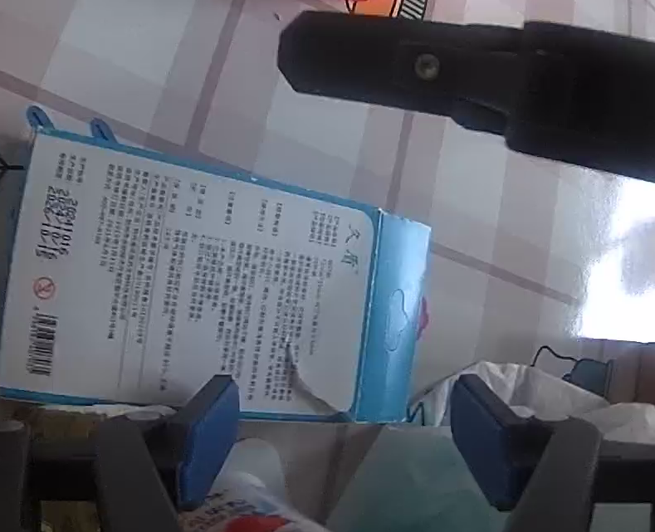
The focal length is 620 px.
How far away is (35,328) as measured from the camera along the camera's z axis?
14.1 cm

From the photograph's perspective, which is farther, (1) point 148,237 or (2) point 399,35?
(1) point 148,237

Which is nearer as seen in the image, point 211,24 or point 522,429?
point 522,429

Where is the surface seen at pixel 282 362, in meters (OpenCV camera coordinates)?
(-0.013, 0.028, 0.176)

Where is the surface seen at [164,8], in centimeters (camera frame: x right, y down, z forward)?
(-5.1, -8.0, 17.8)

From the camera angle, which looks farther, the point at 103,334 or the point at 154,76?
the point at 154,76

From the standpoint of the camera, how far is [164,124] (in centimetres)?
17.9

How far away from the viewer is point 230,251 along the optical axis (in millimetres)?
168

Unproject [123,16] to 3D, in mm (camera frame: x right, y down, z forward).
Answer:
(-62, -75, 170)

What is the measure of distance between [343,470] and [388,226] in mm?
87

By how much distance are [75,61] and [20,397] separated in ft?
0.310

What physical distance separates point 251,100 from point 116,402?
4.09 inches

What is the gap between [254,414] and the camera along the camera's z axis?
0.567 feet

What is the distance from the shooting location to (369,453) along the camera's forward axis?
0.216 m

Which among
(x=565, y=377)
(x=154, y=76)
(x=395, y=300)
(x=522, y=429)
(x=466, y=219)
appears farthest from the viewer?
(x=565, y=377)

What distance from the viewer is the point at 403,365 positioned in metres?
0.200

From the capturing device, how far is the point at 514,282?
259mm

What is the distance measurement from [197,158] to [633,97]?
136mm

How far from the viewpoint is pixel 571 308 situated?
281 millimetres

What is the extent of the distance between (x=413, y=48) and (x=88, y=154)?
0.090m

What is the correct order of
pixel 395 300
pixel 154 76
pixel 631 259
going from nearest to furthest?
pixel 154 76
pixel 395 300
pixel 631 259

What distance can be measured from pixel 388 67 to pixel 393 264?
9.8 cm

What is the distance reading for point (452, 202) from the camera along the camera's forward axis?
0.792 feet
